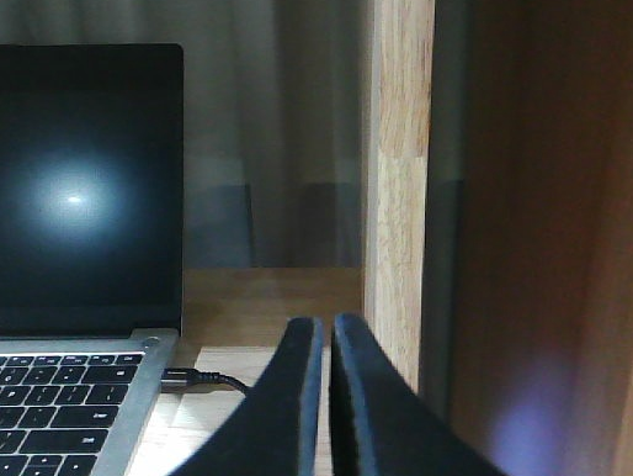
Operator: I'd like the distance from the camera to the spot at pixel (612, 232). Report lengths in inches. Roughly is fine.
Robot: 14
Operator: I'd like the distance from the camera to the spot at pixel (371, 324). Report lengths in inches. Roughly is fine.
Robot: 11
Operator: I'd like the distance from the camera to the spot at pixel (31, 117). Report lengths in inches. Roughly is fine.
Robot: 18
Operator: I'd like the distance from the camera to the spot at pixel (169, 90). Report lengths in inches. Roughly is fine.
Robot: 19
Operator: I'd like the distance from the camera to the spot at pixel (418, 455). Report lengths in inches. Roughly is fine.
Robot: 3
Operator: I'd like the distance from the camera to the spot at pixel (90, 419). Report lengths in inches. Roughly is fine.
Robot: 15
